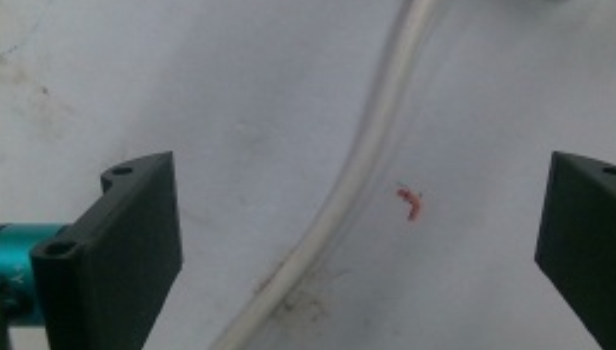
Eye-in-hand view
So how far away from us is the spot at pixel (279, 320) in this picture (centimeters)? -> 18.3
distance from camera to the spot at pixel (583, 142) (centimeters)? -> 17.2
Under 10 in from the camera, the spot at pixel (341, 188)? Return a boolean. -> true
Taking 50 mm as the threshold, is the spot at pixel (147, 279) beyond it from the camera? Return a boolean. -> true
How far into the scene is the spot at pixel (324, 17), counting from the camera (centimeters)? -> 18.2
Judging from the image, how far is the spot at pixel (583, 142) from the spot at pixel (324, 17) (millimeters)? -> 97
